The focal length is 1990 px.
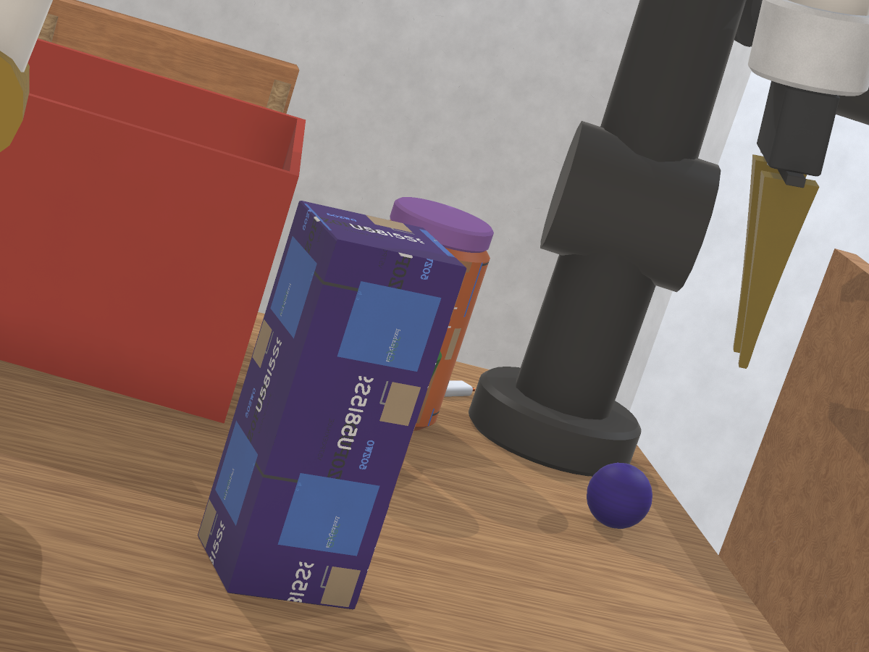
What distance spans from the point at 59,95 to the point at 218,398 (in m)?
0.282

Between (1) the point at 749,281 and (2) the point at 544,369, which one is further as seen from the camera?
(2) the point at 544,369

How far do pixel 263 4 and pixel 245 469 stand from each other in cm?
356.0

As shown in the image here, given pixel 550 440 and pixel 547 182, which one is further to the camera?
pixel 547 182

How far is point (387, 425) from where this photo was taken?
3.400 ft

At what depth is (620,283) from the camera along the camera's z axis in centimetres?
139.9

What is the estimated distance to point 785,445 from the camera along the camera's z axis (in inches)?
64.44

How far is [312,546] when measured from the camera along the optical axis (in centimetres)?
104.7

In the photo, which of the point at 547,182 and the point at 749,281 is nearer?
the point at 749,281

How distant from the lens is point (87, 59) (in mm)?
1411

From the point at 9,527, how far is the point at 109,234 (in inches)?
10.65

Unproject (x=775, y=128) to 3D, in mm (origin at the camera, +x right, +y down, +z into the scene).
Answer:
(196, -114, 1149)

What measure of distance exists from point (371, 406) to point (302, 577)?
0.331 feet

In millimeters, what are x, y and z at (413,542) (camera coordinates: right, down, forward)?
(-13, 129, 1191)

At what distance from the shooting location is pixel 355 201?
4667 mm

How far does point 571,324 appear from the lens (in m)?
1.409

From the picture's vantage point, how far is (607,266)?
1.395 metres
